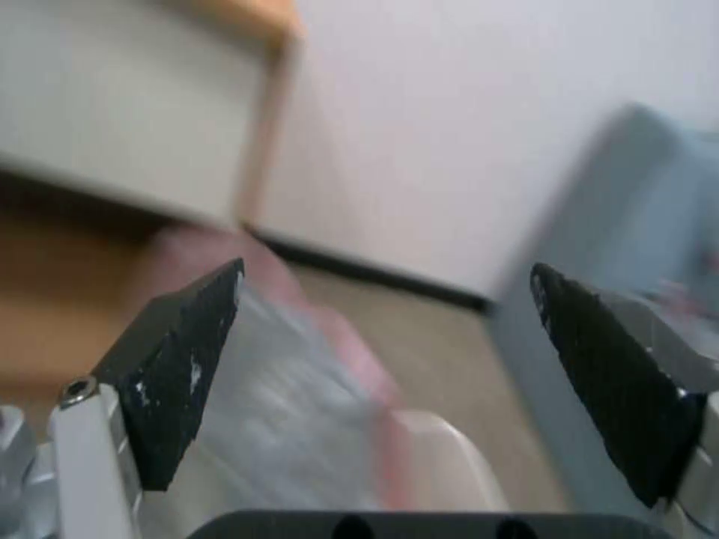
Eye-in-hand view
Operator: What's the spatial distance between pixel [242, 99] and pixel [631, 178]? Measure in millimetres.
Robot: 859 mm or so.
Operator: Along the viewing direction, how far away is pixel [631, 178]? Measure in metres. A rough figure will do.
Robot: About 0.80 m from the camera.
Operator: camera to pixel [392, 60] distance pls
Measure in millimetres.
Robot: The depth is 653 mm.
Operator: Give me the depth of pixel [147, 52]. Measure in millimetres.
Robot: 264 mm.
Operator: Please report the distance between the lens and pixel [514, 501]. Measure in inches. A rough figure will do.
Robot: It's roughly 29 in from the lens.
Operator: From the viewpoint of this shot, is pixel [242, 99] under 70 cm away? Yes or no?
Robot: yes
